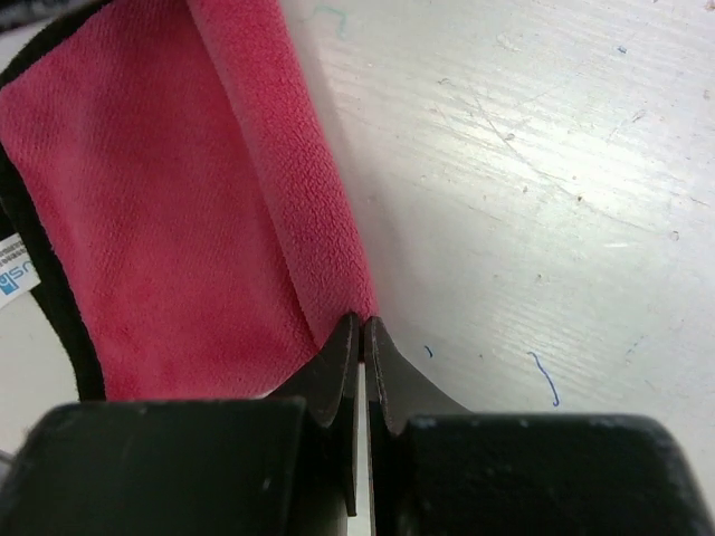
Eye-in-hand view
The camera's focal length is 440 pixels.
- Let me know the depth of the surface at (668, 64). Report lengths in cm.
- It's roughly 13.9 cm from the lens.
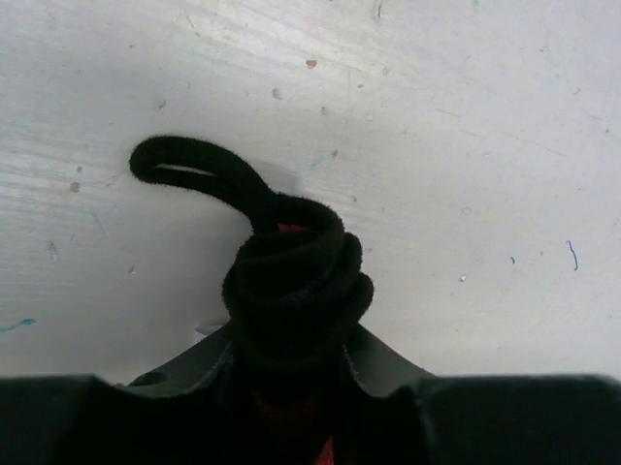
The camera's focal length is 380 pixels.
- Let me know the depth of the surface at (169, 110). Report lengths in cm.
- It's roughly 11.5 cm from the lens.
